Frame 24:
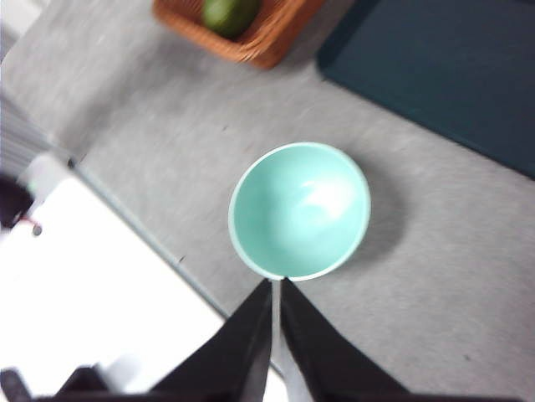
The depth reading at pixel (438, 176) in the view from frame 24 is 13.0 inches.
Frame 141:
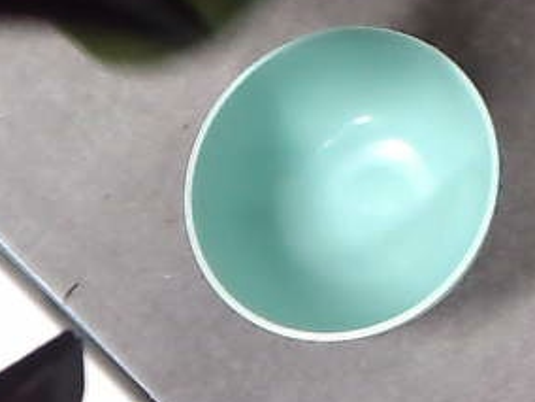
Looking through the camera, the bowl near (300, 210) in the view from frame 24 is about 14.3 inches away.
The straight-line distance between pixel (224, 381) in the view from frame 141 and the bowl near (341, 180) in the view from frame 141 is 3.8 inches.
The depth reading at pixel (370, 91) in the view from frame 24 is 14.9 inches.
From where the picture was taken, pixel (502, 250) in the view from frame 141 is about 13.1 inches away.
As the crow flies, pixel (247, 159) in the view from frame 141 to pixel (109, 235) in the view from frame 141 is 3.5 inches.
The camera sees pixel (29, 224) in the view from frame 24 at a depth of 19.7 inches.
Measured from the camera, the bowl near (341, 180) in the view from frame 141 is 14.3 inches away.
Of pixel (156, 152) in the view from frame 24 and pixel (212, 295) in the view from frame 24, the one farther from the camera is pixel (156, 152) in the view from frame 24.
